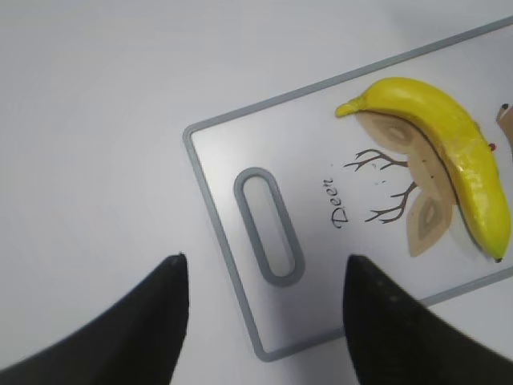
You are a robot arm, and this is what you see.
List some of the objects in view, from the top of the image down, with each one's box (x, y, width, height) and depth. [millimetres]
- white board with deer: [191, 26, 322, 326], 357 mm
- yellow banana: [336, 78, 175, 183], 328 mm

